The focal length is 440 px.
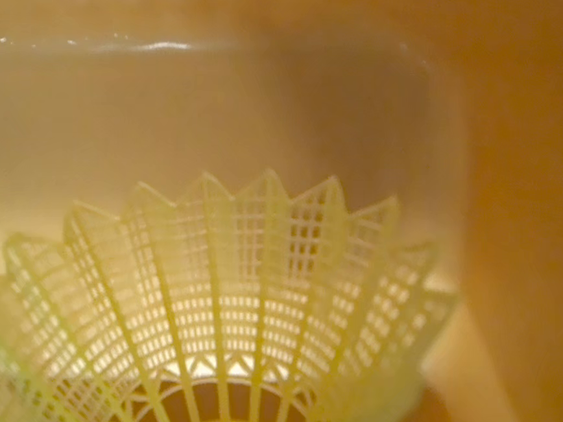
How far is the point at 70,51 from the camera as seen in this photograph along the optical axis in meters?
0.129

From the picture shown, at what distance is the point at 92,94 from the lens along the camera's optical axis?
5.18 inches

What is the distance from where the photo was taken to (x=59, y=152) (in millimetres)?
133

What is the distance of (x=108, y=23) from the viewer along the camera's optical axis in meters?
0.122

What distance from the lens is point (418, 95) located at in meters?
0.136

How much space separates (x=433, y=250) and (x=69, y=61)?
0.398ft

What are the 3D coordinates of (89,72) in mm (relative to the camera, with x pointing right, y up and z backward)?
(-58, 38, -131)

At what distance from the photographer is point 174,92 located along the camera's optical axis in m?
0.133

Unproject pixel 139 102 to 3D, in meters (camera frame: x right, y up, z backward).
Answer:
(-0.044, 0.030, -0.133)

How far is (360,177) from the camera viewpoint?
0.138m

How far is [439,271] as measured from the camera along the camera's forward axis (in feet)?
0.466

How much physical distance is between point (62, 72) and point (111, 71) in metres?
0.015

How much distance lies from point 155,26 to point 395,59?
0.068 metres

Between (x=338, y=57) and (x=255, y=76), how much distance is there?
2.4 cm
